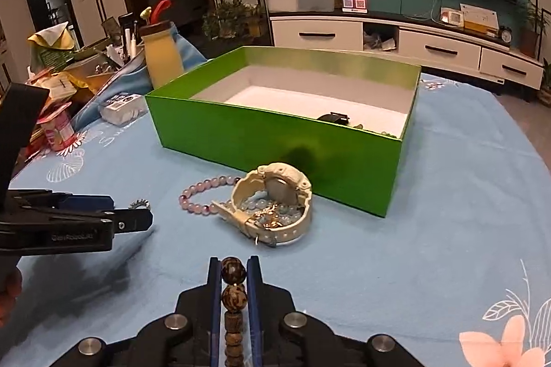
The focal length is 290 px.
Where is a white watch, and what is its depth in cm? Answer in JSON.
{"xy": [285, 185], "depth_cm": 21.7}
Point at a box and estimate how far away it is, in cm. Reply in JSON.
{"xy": [246, 110], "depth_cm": 22.9}
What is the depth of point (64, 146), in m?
0.418
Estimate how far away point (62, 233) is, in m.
0.141
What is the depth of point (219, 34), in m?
1.862
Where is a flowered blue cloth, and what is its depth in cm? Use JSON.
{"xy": [473, 271], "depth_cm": 15.3}
